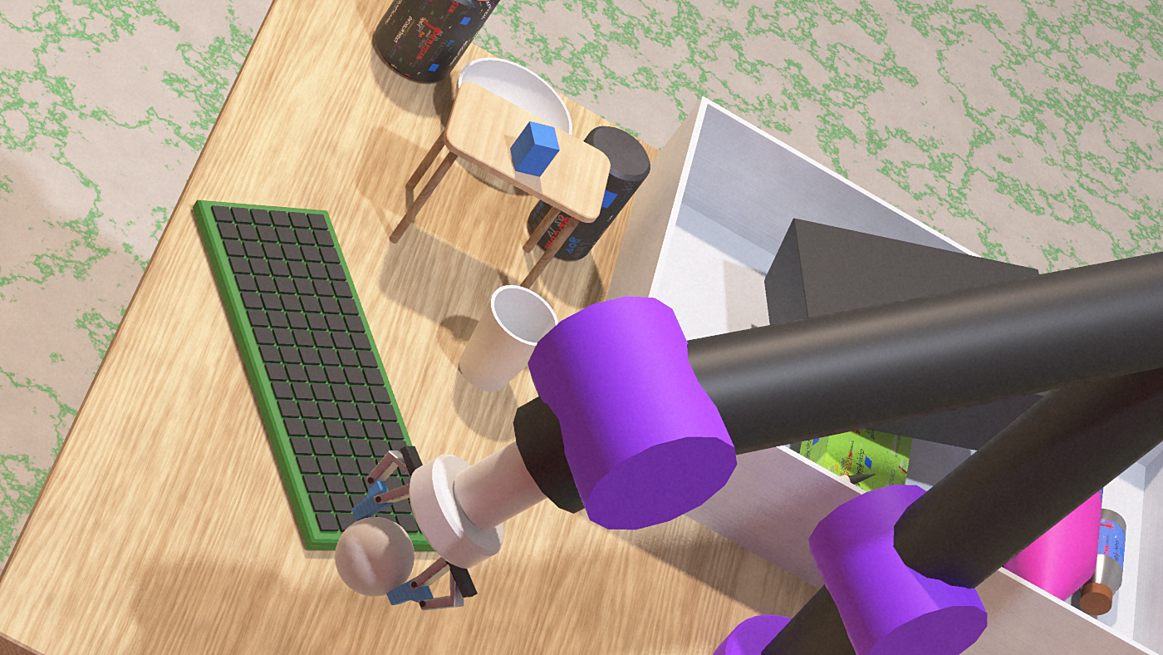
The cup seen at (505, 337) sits 2.74m from the camera.
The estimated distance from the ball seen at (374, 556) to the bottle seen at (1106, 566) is 0.99m.
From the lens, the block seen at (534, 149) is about 2.77m away.
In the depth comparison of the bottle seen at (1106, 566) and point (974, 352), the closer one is point (974, 352).
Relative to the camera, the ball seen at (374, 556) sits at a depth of 2.25m.
